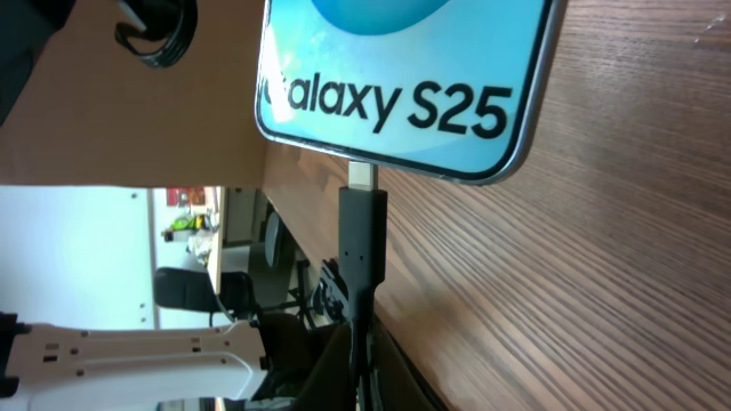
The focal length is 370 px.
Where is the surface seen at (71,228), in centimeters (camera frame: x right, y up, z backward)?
(-179.6, -15.1, -226.5)

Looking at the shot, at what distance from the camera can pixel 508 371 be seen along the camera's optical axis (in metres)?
0.31

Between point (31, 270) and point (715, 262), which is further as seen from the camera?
point (31, 270)

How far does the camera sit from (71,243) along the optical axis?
2292 millimetres

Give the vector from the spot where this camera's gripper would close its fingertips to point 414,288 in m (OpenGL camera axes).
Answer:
(0.058, -0.058, -0.317)

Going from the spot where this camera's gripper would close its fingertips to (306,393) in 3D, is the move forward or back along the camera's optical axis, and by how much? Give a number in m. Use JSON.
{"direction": "back", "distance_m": 0.035}

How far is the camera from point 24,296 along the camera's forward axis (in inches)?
90.36

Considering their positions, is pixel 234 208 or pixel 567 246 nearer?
pixel 567 246

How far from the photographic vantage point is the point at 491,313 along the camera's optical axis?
31.9 cm

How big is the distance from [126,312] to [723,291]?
310.0 cm

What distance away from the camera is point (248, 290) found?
2406mm

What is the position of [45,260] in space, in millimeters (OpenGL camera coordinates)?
(-1964, -349, -2272)

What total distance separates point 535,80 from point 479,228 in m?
0.28

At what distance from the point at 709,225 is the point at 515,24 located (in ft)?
0.68

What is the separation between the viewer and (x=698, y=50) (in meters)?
0.19

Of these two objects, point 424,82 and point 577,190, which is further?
point 577,190

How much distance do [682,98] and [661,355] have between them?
0.479 ft

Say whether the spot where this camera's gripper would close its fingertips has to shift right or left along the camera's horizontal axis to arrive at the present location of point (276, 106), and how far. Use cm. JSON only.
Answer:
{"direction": "left", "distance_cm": 2.2}

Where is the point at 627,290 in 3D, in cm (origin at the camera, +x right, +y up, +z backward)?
(16.4, -5.3, -22.7)

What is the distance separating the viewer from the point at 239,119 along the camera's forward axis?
32.25 inches

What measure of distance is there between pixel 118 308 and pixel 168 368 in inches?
109.00

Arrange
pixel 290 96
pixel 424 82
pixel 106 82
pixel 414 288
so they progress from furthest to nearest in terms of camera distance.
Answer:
pixel 106 82, pixel 414 288, pixel 290 96, pixel 424 82

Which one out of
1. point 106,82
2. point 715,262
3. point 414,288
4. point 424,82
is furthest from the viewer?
point 106,82

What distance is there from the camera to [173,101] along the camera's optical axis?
29.41 inches

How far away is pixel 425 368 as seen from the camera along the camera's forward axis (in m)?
0.40

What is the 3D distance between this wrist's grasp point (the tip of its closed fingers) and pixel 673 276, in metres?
0.21

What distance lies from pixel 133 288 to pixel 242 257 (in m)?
0.82
